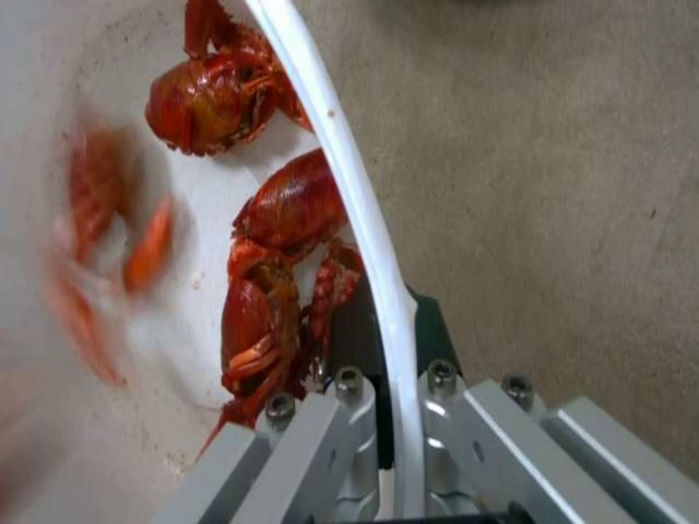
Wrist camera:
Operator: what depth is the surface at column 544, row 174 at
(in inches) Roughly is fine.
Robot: 27 in.
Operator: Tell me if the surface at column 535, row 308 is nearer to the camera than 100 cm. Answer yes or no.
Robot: Yes.
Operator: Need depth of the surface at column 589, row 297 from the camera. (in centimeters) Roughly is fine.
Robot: 66 cm.
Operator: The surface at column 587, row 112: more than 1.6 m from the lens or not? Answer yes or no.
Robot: No.
